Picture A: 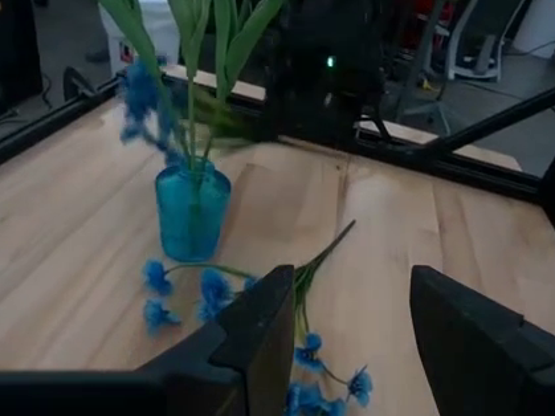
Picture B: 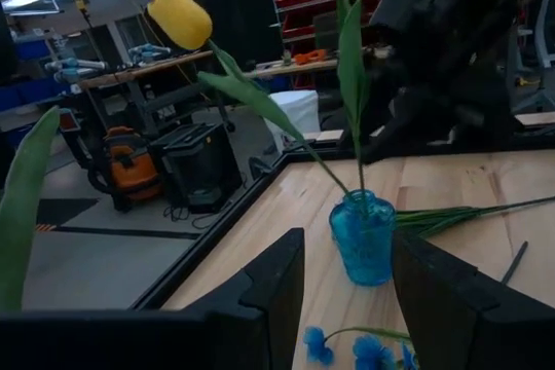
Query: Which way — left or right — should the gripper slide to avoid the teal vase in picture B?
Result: Left
